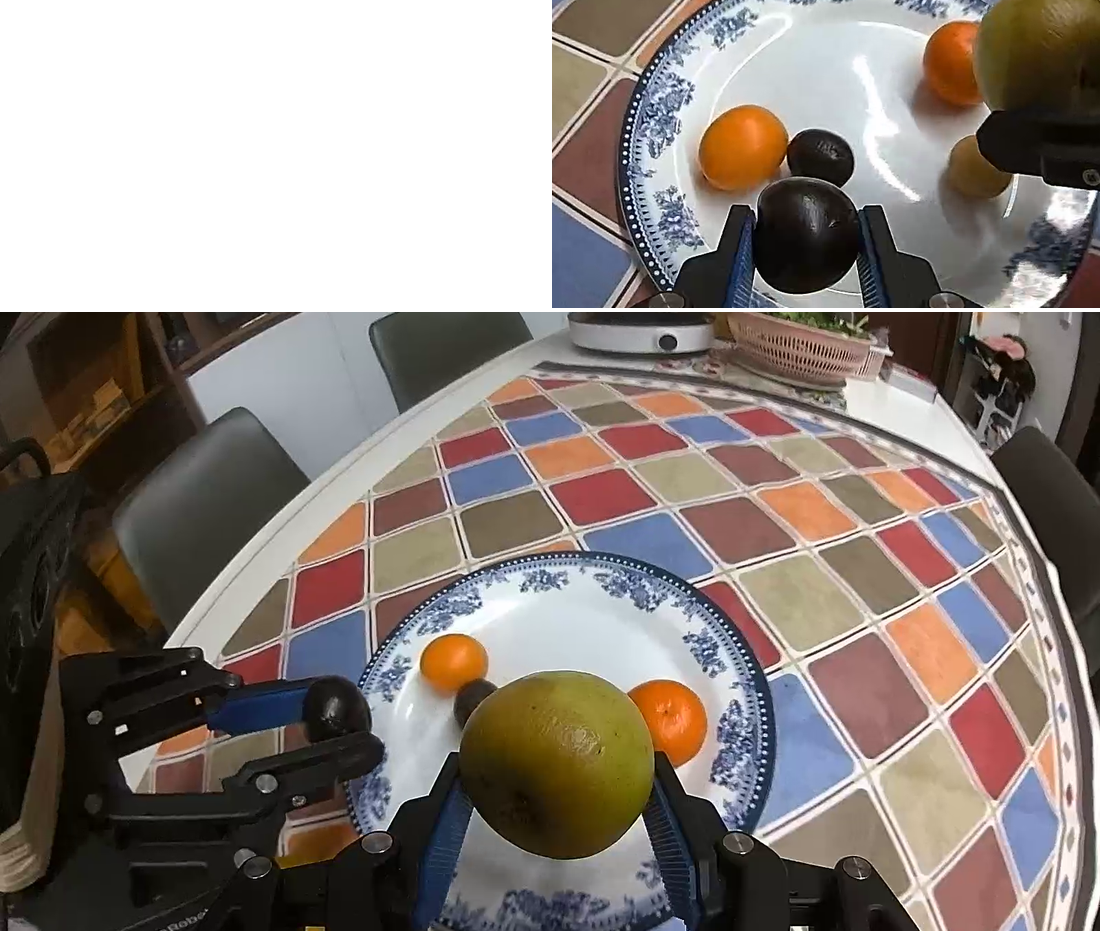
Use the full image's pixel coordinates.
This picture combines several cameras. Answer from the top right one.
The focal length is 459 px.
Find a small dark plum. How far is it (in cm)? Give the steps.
Pixel: (822, 156)
Edge pixels: (788, 147), (854, 164)
Span in the image = √((854 - 788)² + (164 - 147)²) = 68 px
Real span ≈ 2.6 cm
Depth = focal length × real span / span in the image = 459 × 2.6 / 68 = 17.6 cm
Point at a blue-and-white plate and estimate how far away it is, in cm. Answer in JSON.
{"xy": [670, 112], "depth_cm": 19.9}
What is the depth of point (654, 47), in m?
0.236
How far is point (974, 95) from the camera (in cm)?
19.5
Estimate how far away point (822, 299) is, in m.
0.156
